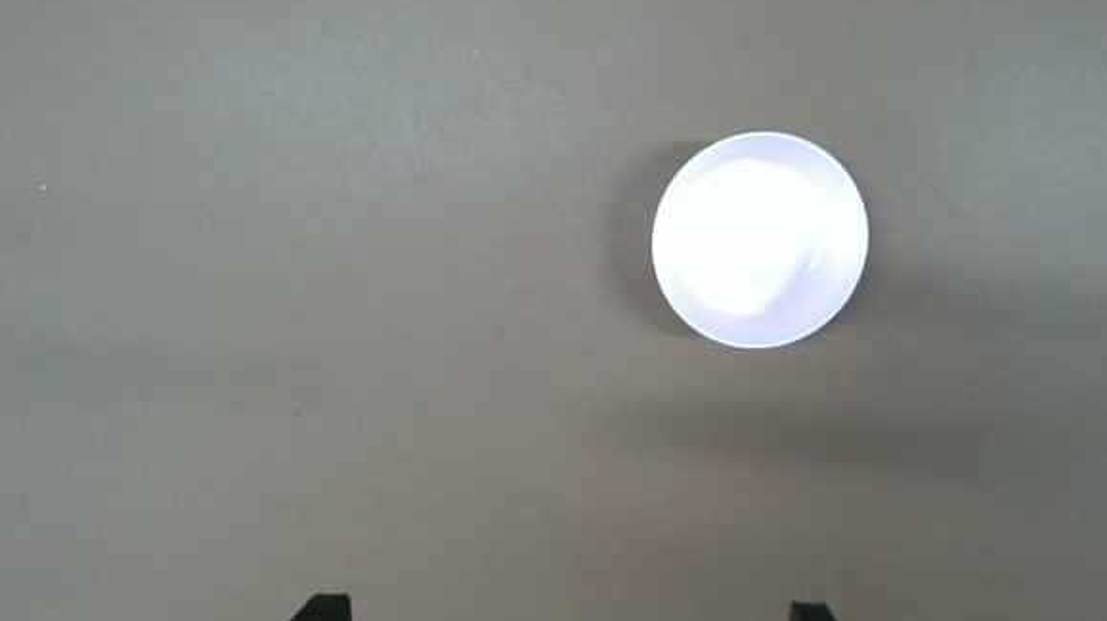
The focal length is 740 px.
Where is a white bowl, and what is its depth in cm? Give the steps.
Location: (761, 216)
Edges: (652, 239), (867, 239)
Apparent span = 867 − 652 = 215 px
Physical span ≈ 12.2 cm
Depth = focal length × physical span ÷ apparent span = 740 × 12.2 ÷ 215 = 42.0 cm
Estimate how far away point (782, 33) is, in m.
0.43
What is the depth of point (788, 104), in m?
0.44
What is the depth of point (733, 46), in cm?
43.2
